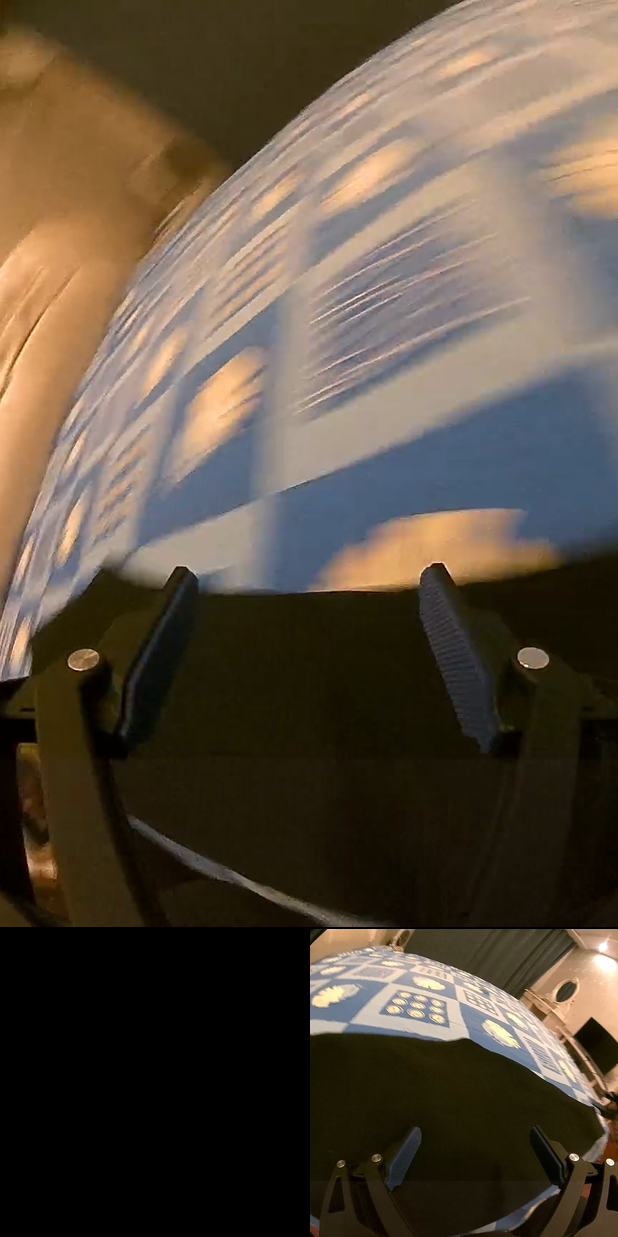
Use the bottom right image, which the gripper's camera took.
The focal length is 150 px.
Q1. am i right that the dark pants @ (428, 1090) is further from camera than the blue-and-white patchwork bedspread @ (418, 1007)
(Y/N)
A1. N.

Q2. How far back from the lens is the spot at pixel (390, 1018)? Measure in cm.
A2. 21.4 cm.

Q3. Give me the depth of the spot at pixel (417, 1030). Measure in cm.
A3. 22.3 cm.

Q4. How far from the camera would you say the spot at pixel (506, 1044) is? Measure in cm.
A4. 35.1 cm.

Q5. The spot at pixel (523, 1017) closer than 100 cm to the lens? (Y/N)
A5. Y.

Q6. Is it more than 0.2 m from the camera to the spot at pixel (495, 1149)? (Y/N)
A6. N.

